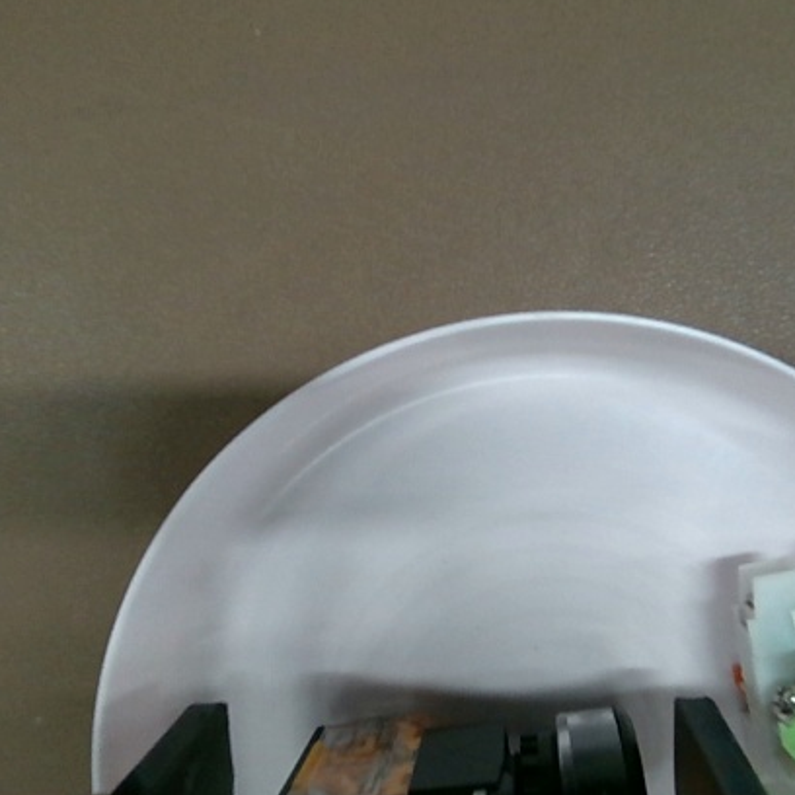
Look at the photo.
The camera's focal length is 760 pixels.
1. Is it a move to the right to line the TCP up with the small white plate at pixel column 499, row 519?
yes
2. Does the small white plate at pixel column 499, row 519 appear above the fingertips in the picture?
yes
